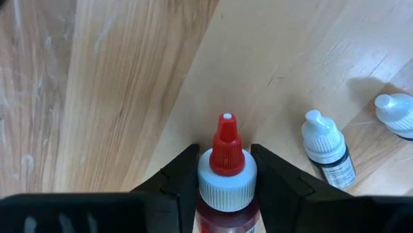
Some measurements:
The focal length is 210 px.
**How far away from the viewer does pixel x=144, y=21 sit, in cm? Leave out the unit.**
7.3

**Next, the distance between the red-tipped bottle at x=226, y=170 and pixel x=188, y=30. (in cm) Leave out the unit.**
5.5

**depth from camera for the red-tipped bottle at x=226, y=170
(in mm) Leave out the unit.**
83

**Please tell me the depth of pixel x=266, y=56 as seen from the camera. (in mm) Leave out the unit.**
85

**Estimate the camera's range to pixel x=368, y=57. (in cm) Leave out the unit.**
8.9

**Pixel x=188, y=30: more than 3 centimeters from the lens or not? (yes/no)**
yes

